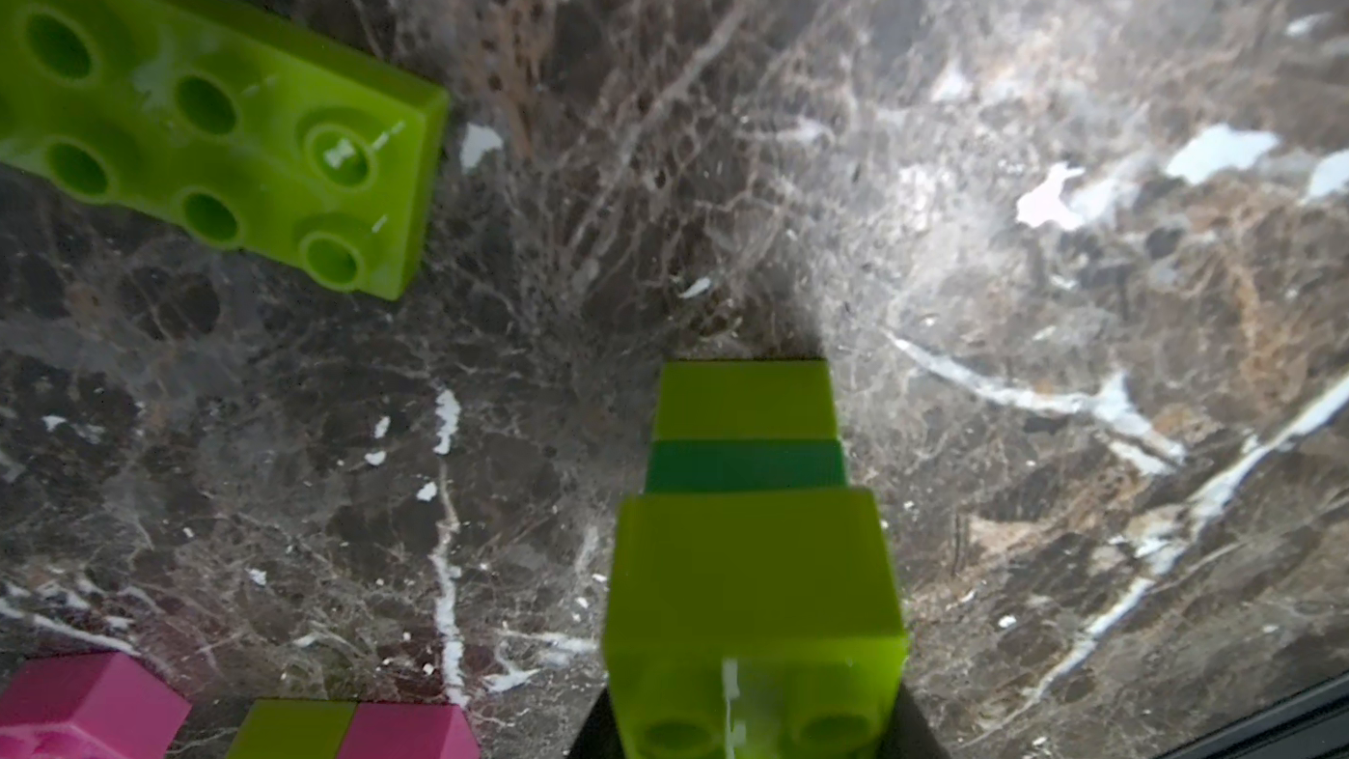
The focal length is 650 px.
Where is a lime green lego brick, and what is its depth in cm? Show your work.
Pixel: (718, 398)
Opposite edges: (658, 401), (833, 400)
Span in the image = sqrt((833 - 658)^2 + (401 - 400)^2) = 175 px
Actual span ≈ 3.0 cm
Depth = focal length * actual span / span in the image = 650 * 3.0 / 175 = 11.1 cm
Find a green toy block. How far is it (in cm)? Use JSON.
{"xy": [94, 72], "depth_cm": 7.9}
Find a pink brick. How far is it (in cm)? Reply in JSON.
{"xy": [88, 716], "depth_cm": 17.5}
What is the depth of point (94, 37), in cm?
7.7
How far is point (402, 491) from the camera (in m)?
0.145
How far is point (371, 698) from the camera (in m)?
0.201
